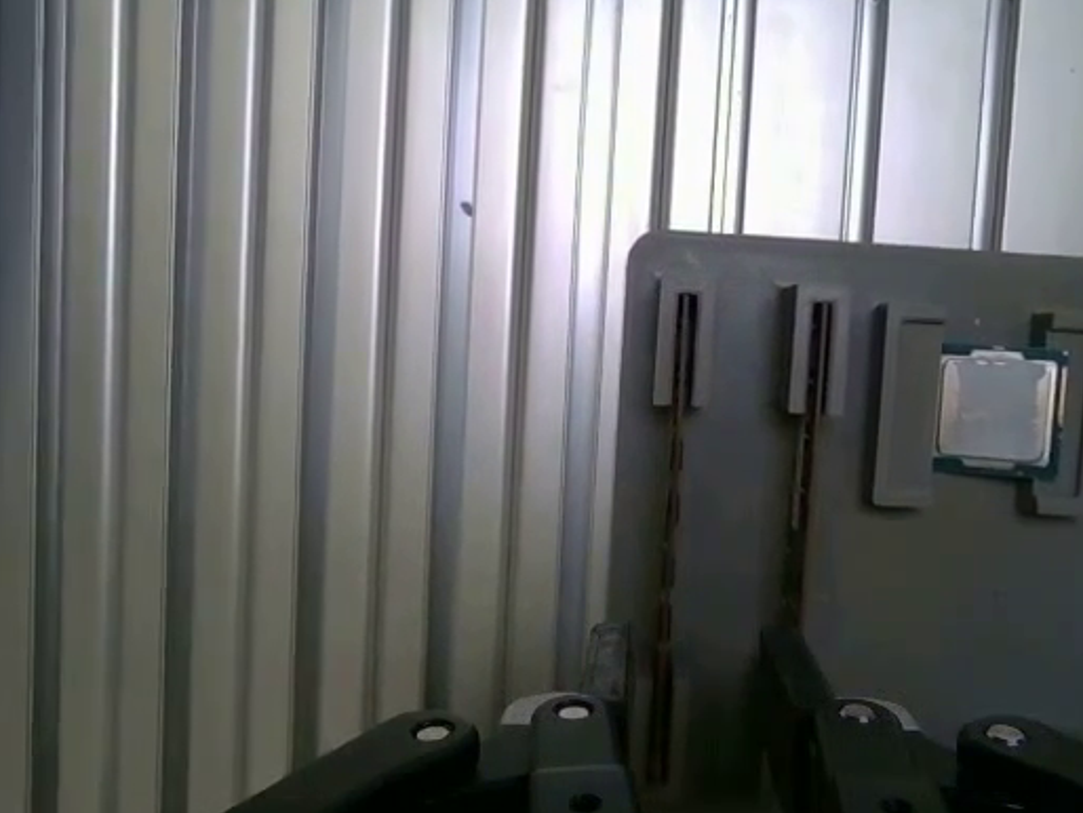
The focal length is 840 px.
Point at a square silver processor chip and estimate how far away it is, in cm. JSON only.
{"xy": [999, 415], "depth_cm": 23.5}
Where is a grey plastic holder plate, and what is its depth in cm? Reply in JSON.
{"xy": [985, 597], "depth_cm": 24.5}
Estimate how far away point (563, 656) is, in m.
0.251
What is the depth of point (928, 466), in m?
0.236
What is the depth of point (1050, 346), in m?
0.233
